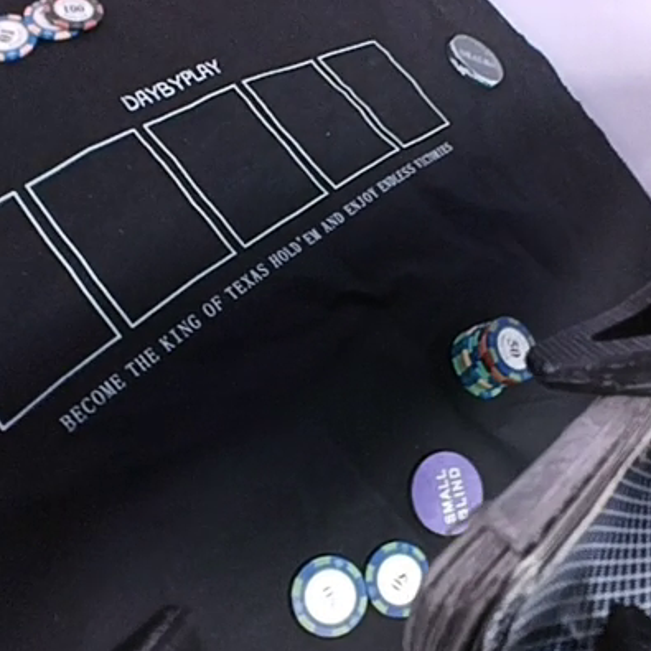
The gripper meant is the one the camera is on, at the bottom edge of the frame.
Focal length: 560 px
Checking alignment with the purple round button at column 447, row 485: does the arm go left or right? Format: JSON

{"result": "right"}

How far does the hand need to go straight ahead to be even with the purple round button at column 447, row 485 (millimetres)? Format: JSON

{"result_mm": 182}

